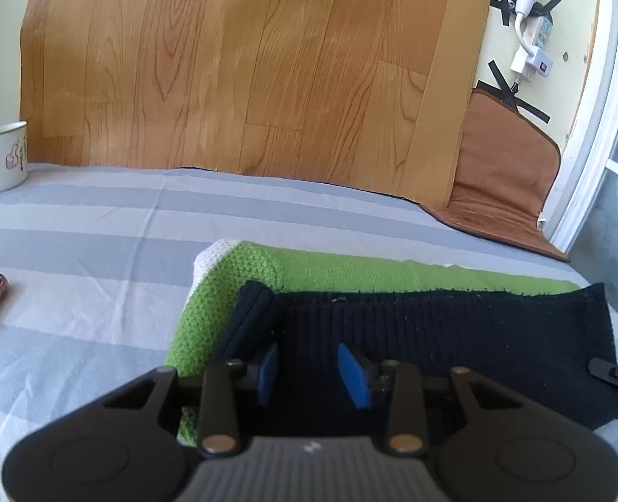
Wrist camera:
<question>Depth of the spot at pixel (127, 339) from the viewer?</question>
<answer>roughly 15.7cm</answer>
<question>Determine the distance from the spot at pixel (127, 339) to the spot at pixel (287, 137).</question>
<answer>roughly 37.1cm</answer>
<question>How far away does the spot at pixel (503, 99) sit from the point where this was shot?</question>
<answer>roughly 45.5cm</answer>
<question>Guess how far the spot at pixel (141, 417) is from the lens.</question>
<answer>roughly 6.0cm</answer>
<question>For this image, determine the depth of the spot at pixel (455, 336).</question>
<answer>roughly 15.8cm</answer>
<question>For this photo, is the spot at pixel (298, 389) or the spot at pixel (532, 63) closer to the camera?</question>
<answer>the spot at pixel (298, 389)</answer>
